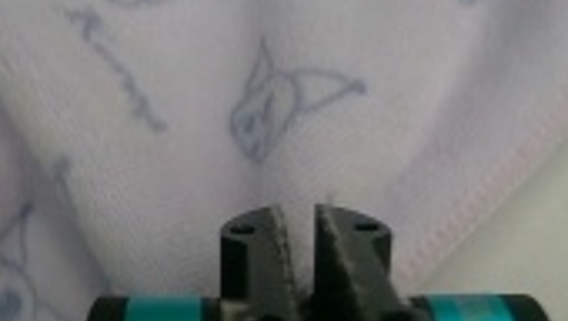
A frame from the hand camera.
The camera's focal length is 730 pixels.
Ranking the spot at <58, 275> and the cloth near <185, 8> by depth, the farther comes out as the cloth near <185, 8>.
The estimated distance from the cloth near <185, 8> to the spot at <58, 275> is 60 mm.
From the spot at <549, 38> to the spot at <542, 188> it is 34 mm.
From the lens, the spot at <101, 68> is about 131 mm away.
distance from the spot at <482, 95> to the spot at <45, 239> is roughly 90 mm
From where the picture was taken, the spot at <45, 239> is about 116 mm away.
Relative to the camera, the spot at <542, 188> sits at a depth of 146 mm.
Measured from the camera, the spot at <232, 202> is 120 mm away.
